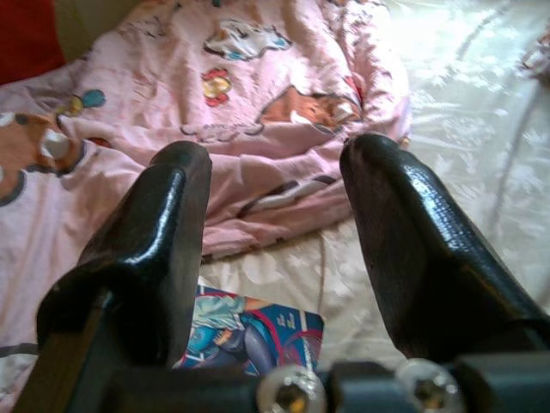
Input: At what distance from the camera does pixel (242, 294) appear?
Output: 39.2cm.
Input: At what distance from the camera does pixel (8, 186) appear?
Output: 39.5cm.
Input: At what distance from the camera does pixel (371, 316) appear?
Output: 37.1cm.
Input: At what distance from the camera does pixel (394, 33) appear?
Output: 79.5cm.
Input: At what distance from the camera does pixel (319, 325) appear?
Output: 35.4cm.
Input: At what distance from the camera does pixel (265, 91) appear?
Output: 63.1cm.
